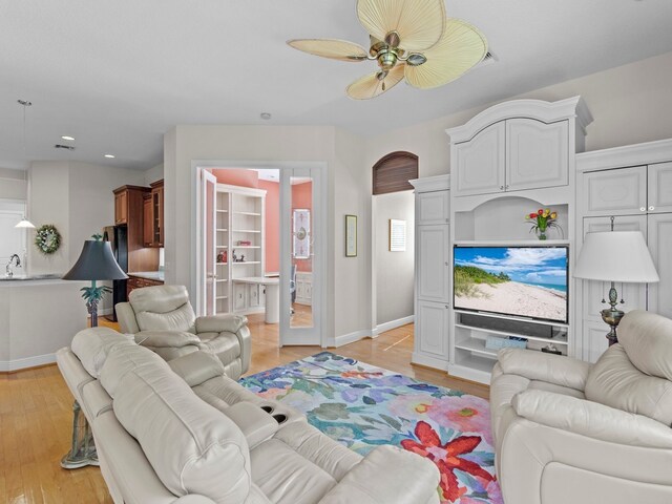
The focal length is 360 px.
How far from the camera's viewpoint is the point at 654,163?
2.70 m

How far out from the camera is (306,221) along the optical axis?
15.9ft

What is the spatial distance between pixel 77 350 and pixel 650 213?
3856mm

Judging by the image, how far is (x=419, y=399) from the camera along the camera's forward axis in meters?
3.13

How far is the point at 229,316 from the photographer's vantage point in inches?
140

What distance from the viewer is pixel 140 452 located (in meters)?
1.00

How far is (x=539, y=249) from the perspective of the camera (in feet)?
10.6

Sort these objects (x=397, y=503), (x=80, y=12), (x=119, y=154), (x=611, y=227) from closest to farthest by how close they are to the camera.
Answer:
(x=397, y=503)
(x=80, y=12)
(x=611, y=227)
(x=119, y=154)

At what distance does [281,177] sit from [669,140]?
3860 millimetres

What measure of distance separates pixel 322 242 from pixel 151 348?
99.4 inches

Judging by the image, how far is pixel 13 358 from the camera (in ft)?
12.9

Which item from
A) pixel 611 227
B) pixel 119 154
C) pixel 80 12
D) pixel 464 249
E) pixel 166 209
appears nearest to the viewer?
pixel 80 12

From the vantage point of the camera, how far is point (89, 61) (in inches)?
120

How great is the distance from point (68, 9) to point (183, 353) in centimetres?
252

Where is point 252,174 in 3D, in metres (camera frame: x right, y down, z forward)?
(-1.60, -1.48, 6.84)

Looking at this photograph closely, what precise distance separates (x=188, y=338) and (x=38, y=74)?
9.21 feet

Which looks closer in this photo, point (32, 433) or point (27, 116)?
point (32, 433)

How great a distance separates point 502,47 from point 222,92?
2.65 m

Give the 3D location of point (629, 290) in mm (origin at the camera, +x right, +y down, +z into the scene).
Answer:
(2309, 302, 2805)

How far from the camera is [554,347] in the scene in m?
3.35

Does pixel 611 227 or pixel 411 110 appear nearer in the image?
pixel 611 227

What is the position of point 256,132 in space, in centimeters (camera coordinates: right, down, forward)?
(-105, -158, 472)

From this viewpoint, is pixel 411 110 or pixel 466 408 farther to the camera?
pixel 411 110
